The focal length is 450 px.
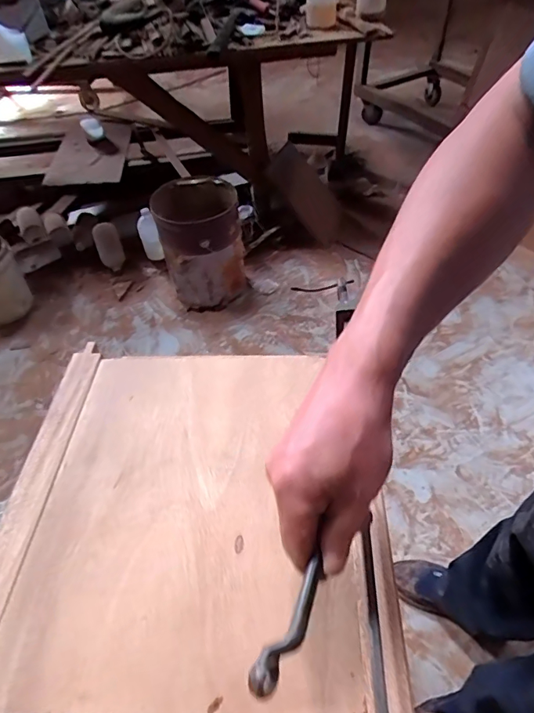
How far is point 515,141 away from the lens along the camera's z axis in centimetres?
29.5

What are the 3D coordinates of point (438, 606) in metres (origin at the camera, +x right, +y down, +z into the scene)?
(0.356, 0.516, 0.939)

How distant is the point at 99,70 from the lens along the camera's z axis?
1.32m

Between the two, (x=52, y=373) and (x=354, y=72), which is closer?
(x=52, y=373)

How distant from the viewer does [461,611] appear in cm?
89.8

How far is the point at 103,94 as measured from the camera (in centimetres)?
227.2

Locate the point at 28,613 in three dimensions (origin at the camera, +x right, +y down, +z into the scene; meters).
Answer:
(-0.187, 0.202, 0.356)

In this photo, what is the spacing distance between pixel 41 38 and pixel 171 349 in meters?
0.90

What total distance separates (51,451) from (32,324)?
1208mm

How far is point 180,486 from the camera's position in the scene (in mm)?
428

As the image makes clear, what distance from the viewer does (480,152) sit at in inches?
11.99

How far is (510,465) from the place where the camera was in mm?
1195

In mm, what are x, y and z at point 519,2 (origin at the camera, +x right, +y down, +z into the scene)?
(770, -1078, 1383)

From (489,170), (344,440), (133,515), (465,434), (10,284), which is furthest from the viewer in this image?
(10,284)

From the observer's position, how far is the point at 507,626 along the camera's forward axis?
0.84 metres

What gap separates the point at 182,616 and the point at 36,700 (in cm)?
11.0

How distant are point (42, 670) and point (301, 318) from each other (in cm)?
134.0

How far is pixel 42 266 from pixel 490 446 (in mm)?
1585

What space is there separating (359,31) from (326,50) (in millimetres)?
112

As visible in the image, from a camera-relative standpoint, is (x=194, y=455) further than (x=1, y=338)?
No

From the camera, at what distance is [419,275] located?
0.29 m

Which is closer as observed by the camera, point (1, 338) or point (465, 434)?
point (465, 434)

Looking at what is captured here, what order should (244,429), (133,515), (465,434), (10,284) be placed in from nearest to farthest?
(133,515) → (244,429) → (465,434) → (10,284)
